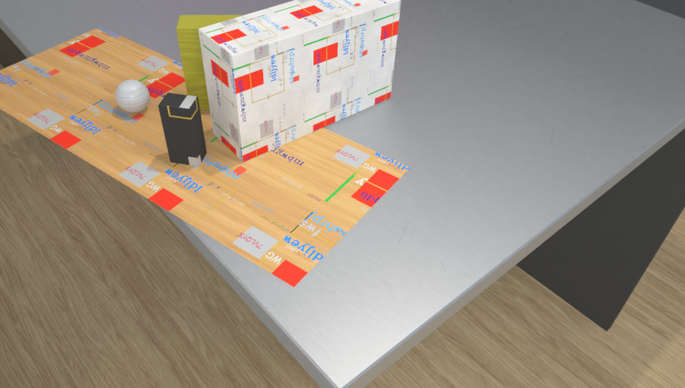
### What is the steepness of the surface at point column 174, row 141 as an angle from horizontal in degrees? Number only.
90

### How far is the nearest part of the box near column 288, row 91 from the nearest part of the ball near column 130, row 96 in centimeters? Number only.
10.0

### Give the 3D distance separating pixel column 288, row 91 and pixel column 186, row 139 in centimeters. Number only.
13.2

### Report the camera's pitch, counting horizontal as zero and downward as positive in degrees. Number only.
43

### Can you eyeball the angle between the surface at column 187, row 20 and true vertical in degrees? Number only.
90

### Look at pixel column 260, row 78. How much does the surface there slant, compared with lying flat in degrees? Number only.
90

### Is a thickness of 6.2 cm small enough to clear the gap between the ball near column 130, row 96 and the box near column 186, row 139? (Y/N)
Y

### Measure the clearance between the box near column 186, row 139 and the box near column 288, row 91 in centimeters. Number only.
2.6

